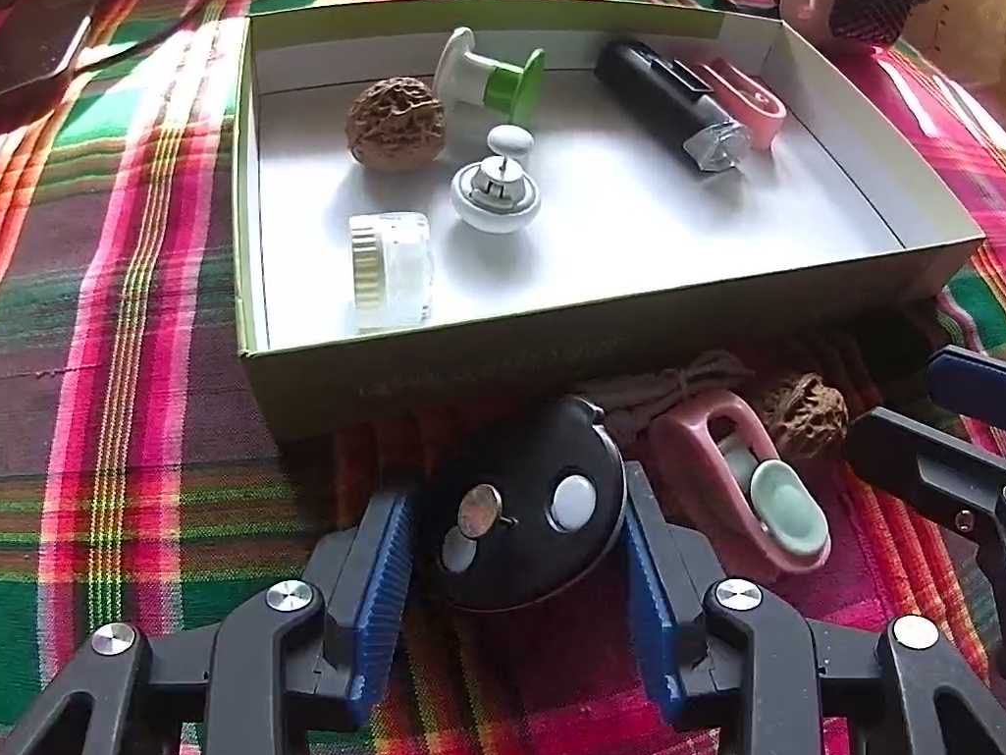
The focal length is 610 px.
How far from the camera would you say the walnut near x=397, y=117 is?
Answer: 167 mm
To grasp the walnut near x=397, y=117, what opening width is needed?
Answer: 30 mm
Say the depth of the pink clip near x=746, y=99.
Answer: 220 mm
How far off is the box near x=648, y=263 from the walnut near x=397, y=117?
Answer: 86 mm
